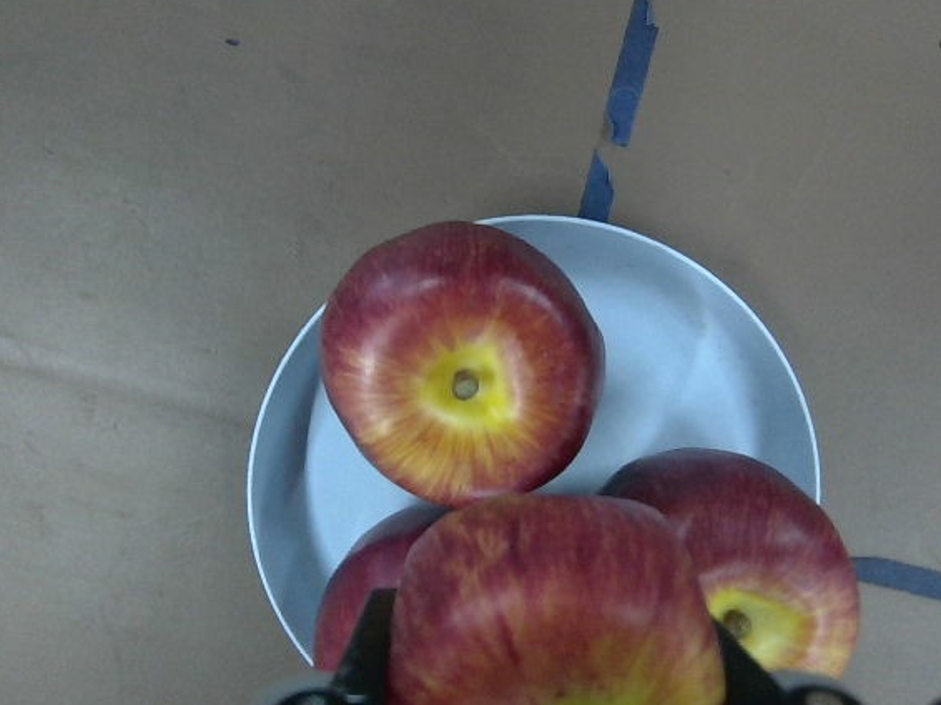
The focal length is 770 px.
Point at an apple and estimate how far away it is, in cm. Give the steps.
Location: (554, 627)
Edge pixels: (393, 621), (712, 621)
Span in the image = 712 − 393 = 319 px
True span ≈ 5.1 cm
Distance from the camera = focal length × true span / span in the image = 770 × 5.1 / 319 = 12.3 cm
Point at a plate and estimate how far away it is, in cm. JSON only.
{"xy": [700, 374], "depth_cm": 25.2}
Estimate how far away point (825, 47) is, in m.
0.241
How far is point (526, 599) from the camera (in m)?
0.115
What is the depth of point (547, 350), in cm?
18.7
